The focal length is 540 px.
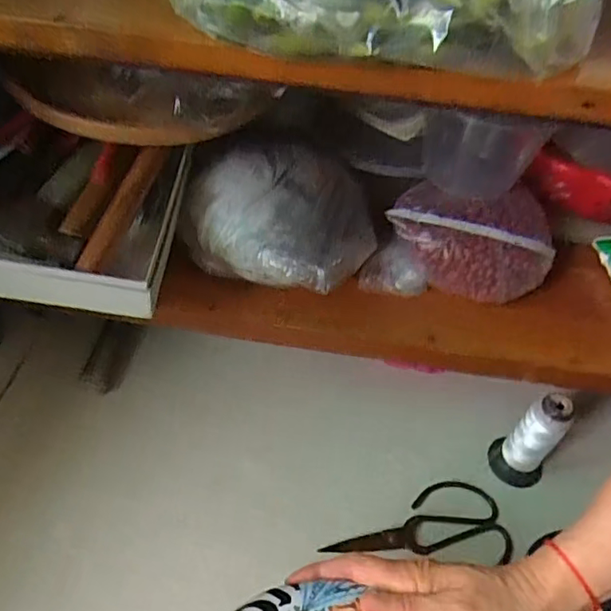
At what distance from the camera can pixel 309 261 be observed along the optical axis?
1.612 ft

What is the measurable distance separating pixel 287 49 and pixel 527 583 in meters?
0.364

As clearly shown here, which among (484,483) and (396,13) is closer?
(396,13)

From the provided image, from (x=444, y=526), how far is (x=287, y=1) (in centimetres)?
51.5

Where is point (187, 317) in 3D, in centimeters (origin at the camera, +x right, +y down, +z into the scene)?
(-12.3, 1.2, 56.2)

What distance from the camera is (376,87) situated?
31.7 centimetres

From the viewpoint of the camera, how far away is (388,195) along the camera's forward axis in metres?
0.652

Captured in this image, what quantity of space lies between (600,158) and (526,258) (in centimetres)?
13.2

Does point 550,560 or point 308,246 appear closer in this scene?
point 550,560

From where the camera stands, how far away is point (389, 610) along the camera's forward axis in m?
0.355

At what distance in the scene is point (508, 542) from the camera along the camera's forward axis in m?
0.566

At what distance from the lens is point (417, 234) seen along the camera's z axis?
1.748ft

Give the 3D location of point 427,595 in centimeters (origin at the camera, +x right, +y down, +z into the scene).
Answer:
(8.1, 19.3, 36.2)

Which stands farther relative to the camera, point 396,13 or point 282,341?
point 282,341

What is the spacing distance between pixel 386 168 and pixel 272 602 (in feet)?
1.488

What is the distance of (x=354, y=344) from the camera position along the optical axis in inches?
21.64

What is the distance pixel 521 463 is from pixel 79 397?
0.531 m

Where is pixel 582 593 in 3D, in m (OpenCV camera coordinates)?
(0.179, 0.186, 0.353)

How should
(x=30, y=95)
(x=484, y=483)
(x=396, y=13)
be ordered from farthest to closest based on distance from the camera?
(x=484, y=483) → (x=30, y=95) → (x=396, y=13)

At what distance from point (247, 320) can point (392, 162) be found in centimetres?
24.4

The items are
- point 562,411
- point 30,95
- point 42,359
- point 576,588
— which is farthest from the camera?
point 42,359

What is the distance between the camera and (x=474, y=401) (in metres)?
0.678

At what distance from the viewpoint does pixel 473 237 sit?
1.744 ft
